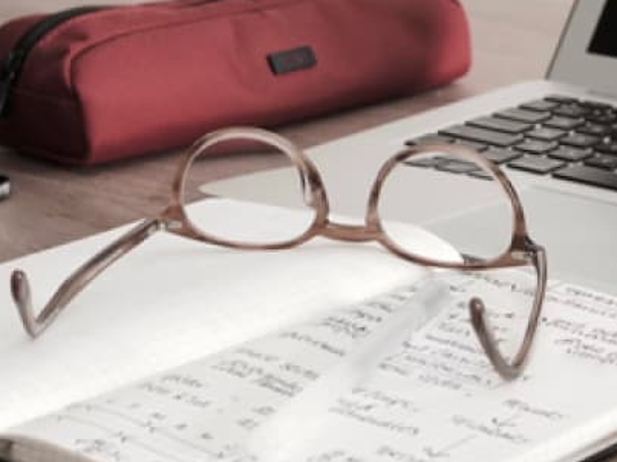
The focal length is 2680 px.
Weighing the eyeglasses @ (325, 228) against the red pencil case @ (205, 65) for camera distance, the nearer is the eyeglasses.
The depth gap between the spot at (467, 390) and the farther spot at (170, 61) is 30.4 cm.
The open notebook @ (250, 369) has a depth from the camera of 83.3 cm.
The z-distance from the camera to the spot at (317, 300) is 88.3 cm.
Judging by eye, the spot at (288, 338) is 85.9 cm from the camera.
